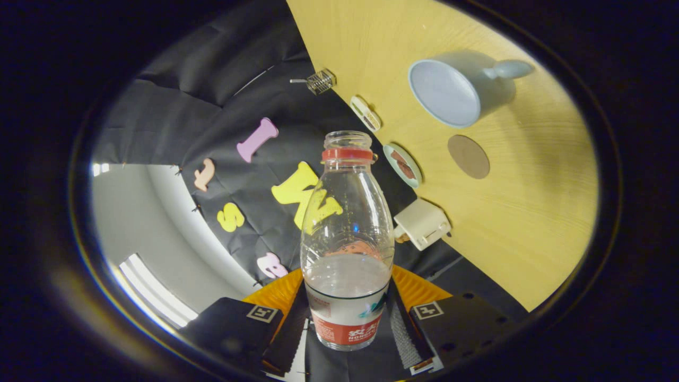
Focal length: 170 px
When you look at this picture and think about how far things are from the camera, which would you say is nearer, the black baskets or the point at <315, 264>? I can't see the black baskets here.
Give a pixel on a round brown coaster, and its distance along the optical axis in cm. <468, 156>, 25 cm
